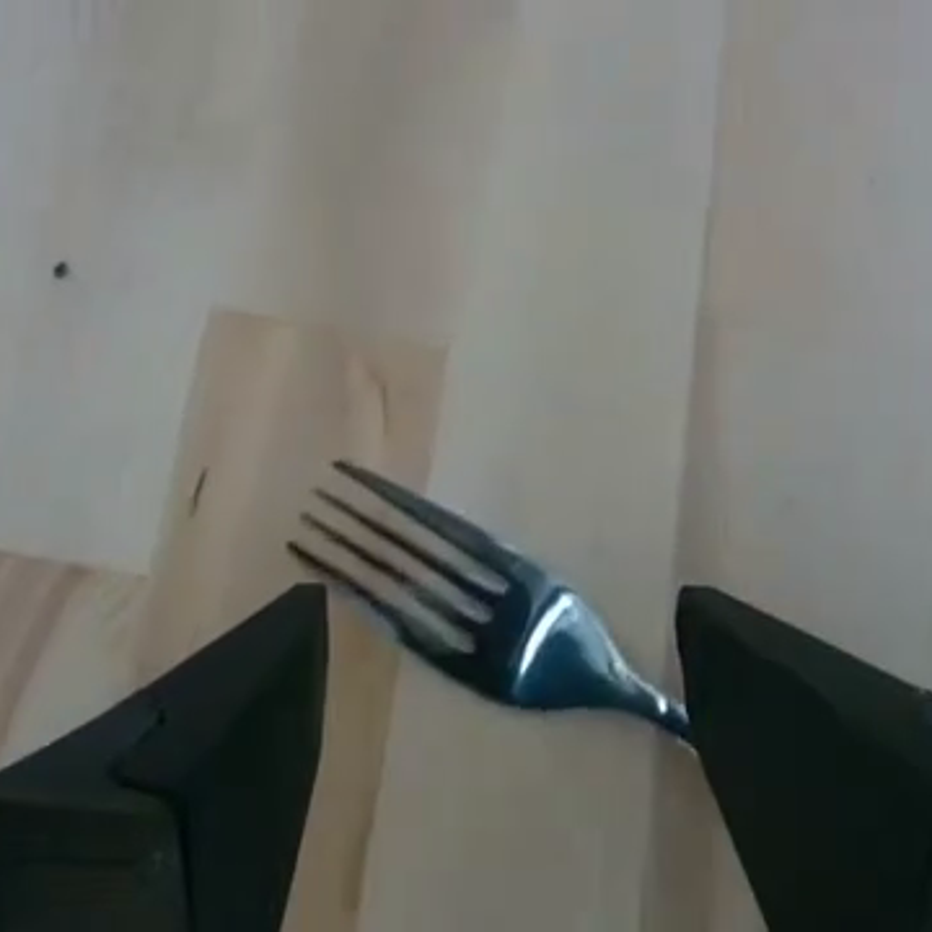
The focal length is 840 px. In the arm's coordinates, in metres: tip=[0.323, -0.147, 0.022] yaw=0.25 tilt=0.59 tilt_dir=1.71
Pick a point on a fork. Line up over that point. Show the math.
Fork: at (529, 648)
Spot straight below the gripper: (478, 632)
Gap right in the image ≈ 0.009 m
Gap up in the image ≈ -0.002 m
Image right, in the arm's axes = (cos(yaw), sin(yaw)) = (cos(0.25), sin(0.25)) = (0.969, 0.247)
Image up, in the arm's axes = (-sin(yaw), cos(yaw)) = (-0.247, 0.969)
Move = gap right × image right + gap up × image up = 0.009 × (0.969, 0.247) + (-0.002) × (-0.247, 0.969) = (0.009, 0.000) m
New position = tip + move = (0.323, -0.147) + (0.009, 0.000) = (0.332, -0.147) m
Distance to move = √(0.009² + 0.000²) = 0.009 m
Already lined up (within 0.02 m)? 0.009 < 0.02, so yes
